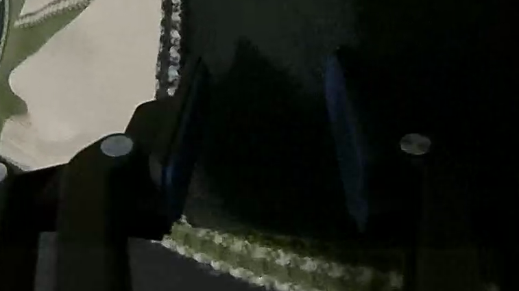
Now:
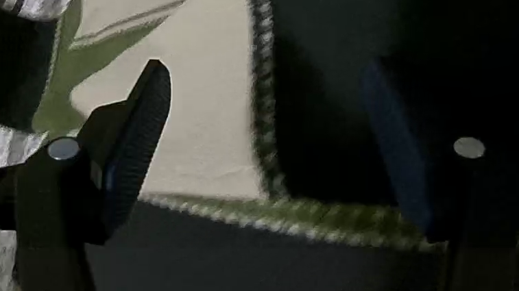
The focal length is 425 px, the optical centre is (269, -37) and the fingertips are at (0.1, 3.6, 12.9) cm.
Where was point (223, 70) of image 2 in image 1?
[135, 64]
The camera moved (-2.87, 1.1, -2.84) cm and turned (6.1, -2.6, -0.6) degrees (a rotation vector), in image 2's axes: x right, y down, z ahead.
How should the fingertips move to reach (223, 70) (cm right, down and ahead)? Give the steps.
Match in image 1: (135, 64)
Lens distortion: too large to triangulate
Depth by eye ≈ 19.5 cm
Right of the camera ≈ -2.1 cm
Down from the camera ≈ 5.1 cm
Offset = (right, down, depth) − fingertips = (-2.1, 5.1, 19.5) − (0.1, 3.6, 12.9) = (-2.2, 1.5, 6.6) cm
Would closing now pinch that exact spot? no
